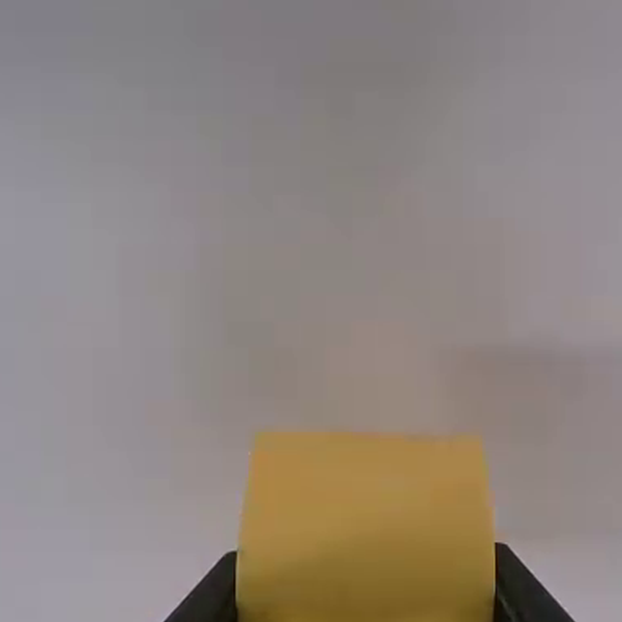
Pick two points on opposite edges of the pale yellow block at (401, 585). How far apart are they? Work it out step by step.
Physical size ≈ 3.1 cm
Edges: (237, 585), (492, 585)
Apparent size = 492 − 237 = 255 px
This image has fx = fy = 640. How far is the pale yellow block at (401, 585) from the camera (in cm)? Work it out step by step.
Distance = focal length × physical size ÷ apparent size = 640 × 3.1 ÷ 255 = 7.8 cm
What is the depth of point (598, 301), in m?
0.122
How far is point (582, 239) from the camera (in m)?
0.117
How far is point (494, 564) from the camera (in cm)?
8.1
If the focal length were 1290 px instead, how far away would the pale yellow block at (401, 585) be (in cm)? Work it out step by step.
Distance = focal length × physical size ÷ apparent size = 1290 × 3.1 ÷ 255 = 15.7 cm
